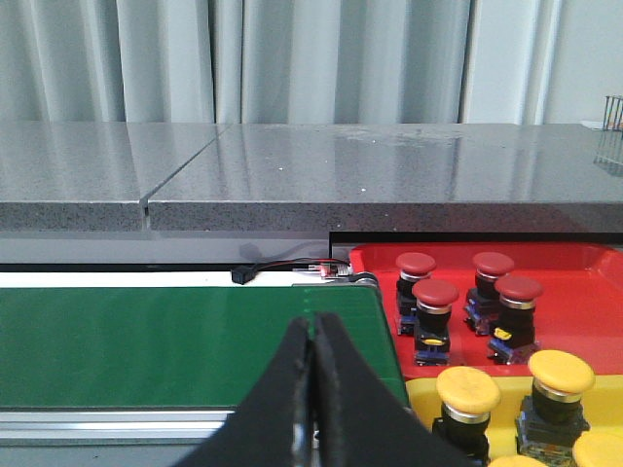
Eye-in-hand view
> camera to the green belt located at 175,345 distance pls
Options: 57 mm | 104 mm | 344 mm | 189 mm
344 mm
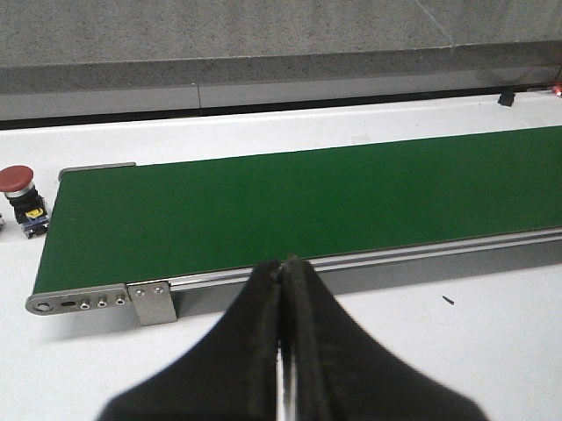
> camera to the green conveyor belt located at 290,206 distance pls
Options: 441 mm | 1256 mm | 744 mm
441 mm
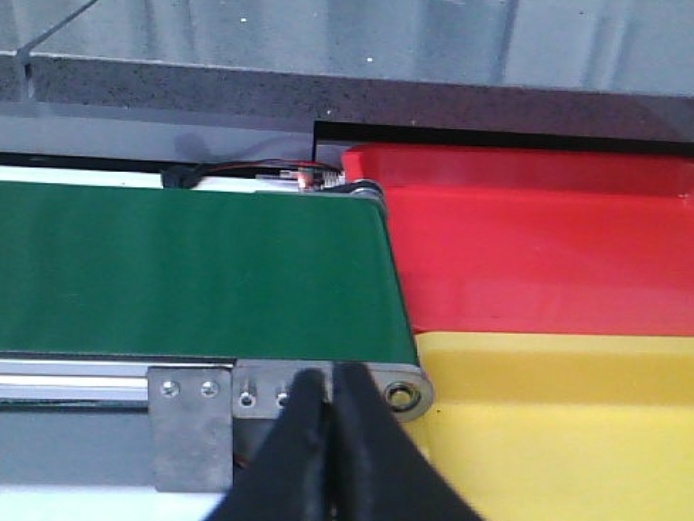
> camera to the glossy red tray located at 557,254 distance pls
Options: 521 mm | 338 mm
521 mm
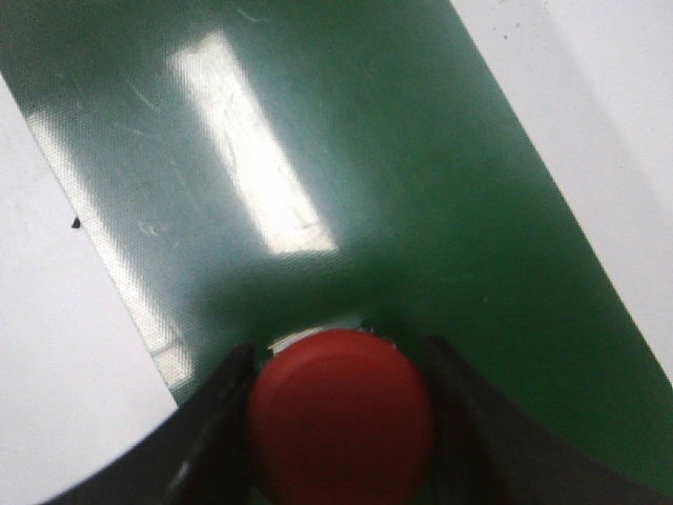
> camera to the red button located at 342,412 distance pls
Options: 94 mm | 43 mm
94 mm
